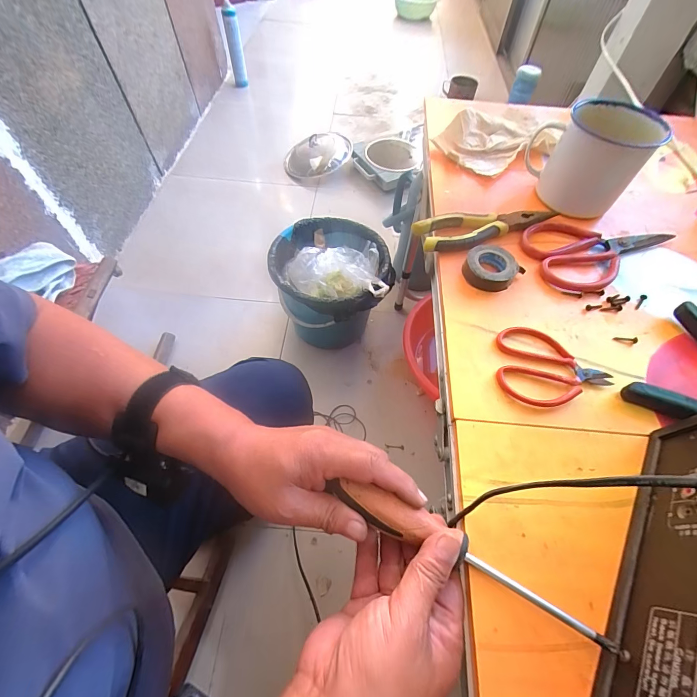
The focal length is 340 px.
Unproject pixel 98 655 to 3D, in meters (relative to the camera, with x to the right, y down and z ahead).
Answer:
(-0.149, 0.182, 0.203)

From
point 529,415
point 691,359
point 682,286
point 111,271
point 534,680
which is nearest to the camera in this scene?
point 534,680

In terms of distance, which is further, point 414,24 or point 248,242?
point 414,24

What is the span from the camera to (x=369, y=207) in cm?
128.5

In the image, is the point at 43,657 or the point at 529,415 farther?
the point at 529,415

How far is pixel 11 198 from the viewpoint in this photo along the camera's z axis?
0.771 m

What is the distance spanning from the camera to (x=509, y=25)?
4.102 ft

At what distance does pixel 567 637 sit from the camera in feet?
0.730

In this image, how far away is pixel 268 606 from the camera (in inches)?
25.60

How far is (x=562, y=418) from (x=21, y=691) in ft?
1.250

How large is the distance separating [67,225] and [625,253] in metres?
1.222

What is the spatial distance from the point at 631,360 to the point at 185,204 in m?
1.441

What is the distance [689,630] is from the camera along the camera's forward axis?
0.183 m

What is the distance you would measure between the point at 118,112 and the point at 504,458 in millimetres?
1452

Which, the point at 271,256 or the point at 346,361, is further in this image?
the point at 346,361

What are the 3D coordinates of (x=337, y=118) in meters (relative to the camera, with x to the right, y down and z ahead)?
(-0.047, -1.003, 1.488)

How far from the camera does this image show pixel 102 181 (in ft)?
3.371

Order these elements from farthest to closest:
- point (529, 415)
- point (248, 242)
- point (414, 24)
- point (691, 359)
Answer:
1. point (414, 24)
2. point (248, 242)
3. point (691, 359)
4. point (529, 415)

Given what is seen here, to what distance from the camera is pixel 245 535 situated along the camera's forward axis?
707 mm

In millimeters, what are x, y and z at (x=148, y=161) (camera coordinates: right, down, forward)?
(-739, -690, 1260)

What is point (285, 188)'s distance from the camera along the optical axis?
1.349 m

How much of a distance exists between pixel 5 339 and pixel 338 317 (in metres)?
0.578

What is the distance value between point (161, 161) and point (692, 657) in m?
1.711
